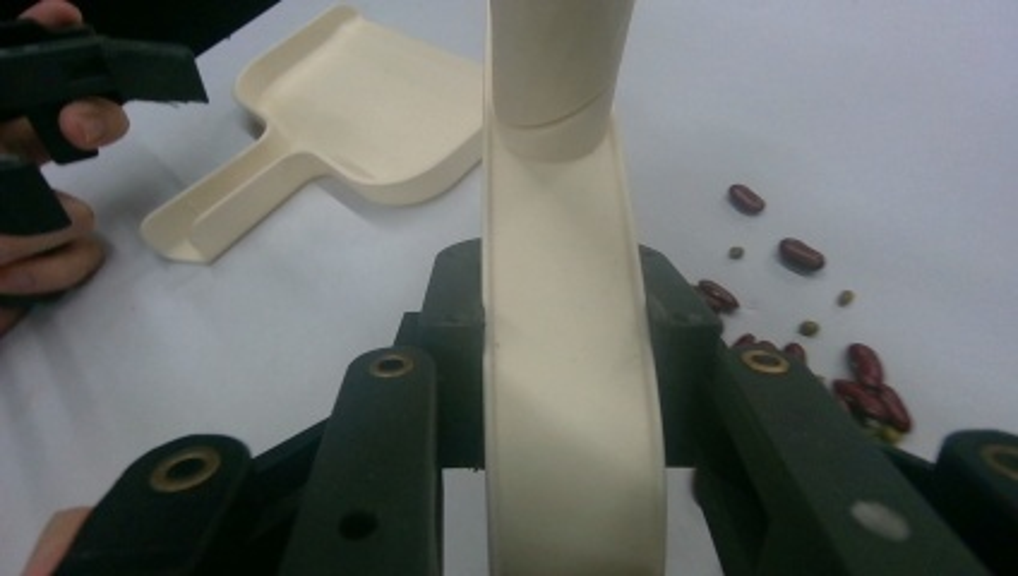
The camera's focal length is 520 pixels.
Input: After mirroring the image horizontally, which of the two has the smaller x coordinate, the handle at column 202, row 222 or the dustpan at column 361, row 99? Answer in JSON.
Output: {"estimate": "the dustpan"}
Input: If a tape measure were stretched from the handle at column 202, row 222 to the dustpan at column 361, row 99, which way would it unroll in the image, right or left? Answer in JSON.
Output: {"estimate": "right"}
